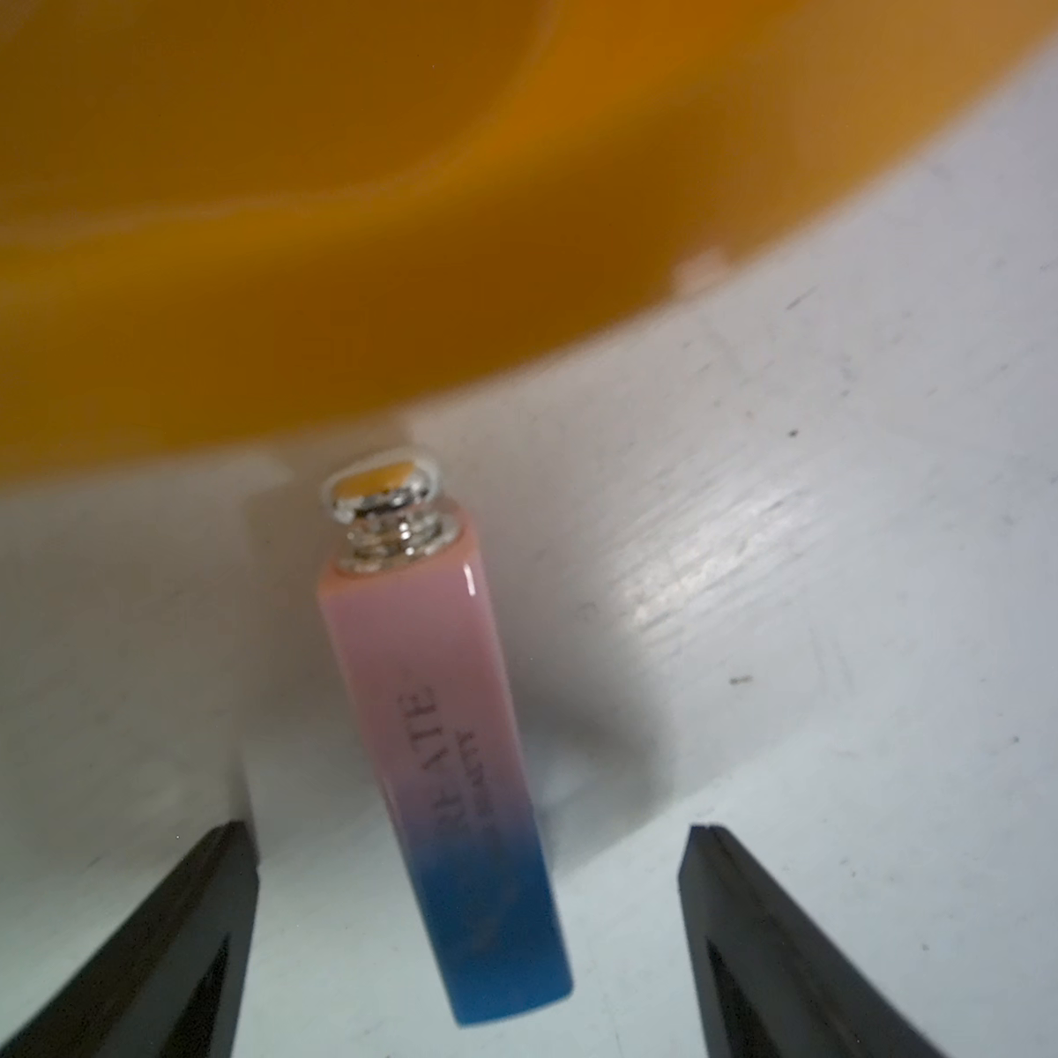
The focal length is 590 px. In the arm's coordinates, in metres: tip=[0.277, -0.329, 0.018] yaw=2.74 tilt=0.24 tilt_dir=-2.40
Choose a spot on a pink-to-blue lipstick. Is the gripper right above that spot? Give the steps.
Pink-to-blue lipstick: at (443, 759)
Spot straight below the gripper: (489, 857)
Offset right in the image: about -0.006 m
Offset up in the image: about 0.025 m
Image right, in the arm's axes = (cos(yaw), sin(yaw)) = (cos(2.74), sin(2.74)) = (-0.920, 0.391)
Image up, in the arm's axes = (-sin(yaw), cos(yaw)) = (-0.391, -0.920)
Move = offset right * image right + offset up * image up = -0.006 * (-0.920, 0.391) + 0.025 * (-0.391, -0.920) = (-0.004, -0.025) m
Goal = tip + move = (0.277, -0.329) + (-0.004, -0.025) = (0.273, -0.354) m
Distance to move = sqrt((-0.004)^2 + (-0.025)^2) = 0.025 m
Lined up (within 0.02 m)? 0.025 >= 0.02, so no
